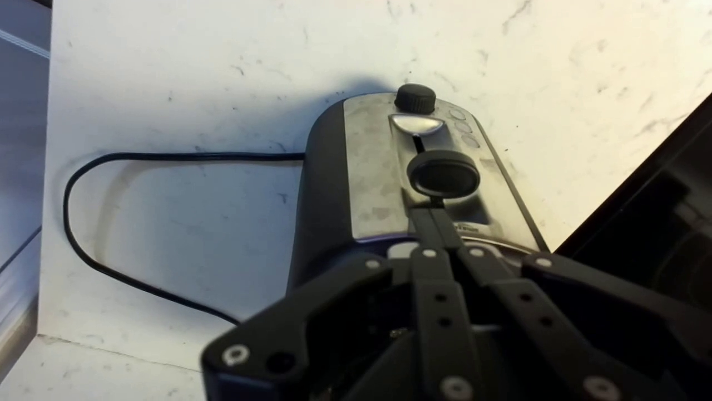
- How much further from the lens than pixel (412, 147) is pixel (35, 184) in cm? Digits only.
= 42.0
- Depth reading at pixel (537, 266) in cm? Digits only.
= 11.9
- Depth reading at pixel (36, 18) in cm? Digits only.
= 103.5
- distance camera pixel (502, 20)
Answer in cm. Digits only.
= 29.7
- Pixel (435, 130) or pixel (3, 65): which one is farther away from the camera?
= pixel (3, 65)
